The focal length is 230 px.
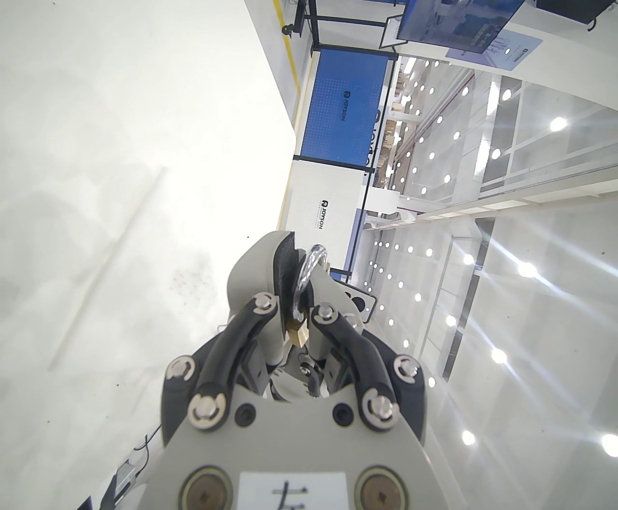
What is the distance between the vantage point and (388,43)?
2299mm

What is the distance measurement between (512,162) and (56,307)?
553.1cm

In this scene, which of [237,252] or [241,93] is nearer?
[241,93]

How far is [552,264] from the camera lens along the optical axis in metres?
3.24

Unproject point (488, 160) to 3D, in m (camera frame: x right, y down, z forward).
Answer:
(3.664, -1.842, 4.278)

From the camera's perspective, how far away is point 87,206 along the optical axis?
161 millimetres

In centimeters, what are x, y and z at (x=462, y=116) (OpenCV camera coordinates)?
(349.8, -300.4, 474.4)

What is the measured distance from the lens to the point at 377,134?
9.898ft

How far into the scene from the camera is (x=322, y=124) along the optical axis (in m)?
3.11

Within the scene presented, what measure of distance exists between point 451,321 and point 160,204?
5.95 meters

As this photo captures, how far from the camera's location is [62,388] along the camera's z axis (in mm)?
170

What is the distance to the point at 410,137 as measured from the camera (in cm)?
591.2

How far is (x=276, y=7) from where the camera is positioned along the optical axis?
5.593 ft

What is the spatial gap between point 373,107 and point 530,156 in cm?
280.3

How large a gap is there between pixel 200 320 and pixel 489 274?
536.6 cm

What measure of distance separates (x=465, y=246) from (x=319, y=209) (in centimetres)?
358.7

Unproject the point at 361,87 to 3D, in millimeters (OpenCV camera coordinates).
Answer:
(813, -2214, 2951)

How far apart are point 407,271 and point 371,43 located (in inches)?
199.41

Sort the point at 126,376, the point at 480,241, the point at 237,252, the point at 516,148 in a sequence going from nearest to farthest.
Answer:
the point at 126,376 → the point at 237,252 → the point at 516,148 → the point at 480,241

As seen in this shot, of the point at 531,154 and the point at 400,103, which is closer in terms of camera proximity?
the point at 531,154

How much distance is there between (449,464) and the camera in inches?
172.52

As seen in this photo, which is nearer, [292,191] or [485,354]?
[292,191]

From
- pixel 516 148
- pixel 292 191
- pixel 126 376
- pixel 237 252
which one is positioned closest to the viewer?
pixel 126 376
